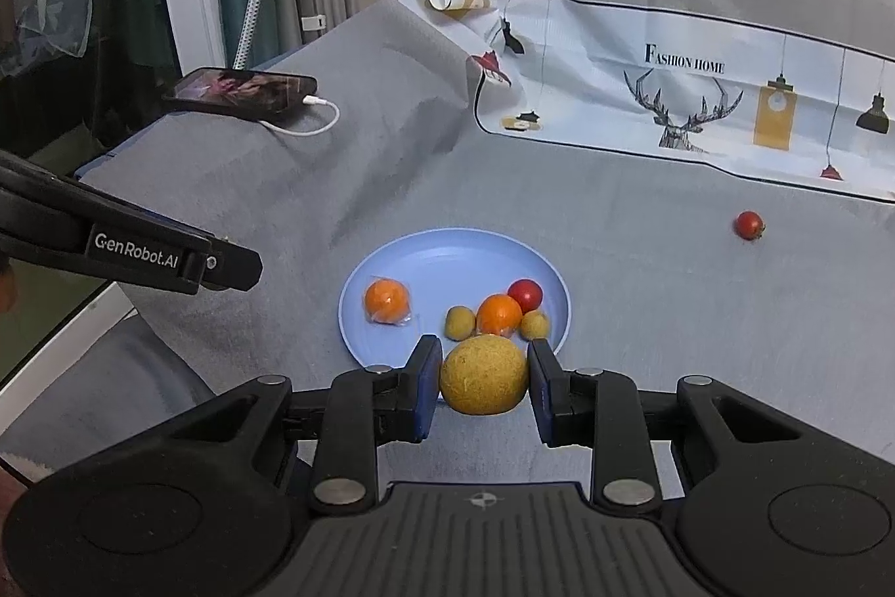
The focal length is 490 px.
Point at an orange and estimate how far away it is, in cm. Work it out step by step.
Pixel: (498, 316)
Endpoints: (477, 311), (521, 317)
Size in the image = √((521 − 477)² + (317 − 311)²) = 44 px
Physical size ≈ 3.5 cm
Distance from the camera = focal length × physical size ÷ size in the image = 490 × 3.5 ÷ 44 = 39.0 cm
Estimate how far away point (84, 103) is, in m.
1.132
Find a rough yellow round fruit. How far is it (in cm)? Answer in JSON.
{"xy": [484, 372], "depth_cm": 12.6}
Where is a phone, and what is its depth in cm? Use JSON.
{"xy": [243, 94], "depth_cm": 41.1}
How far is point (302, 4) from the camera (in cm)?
88.3
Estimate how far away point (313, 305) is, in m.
0.404
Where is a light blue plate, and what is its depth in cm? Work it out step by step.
Pixel: (448, 268)
Endpoints: (338, 305), (565, 284)
Size in the image = √((565 − 338)² + (305 − 284)²) = 228 px
Physical size ≈ 19.7 cm
Distance from the camera = focal length × physical size ÷ size in the image = 490 × 19.7 ÷ 228 = 42.3 cm
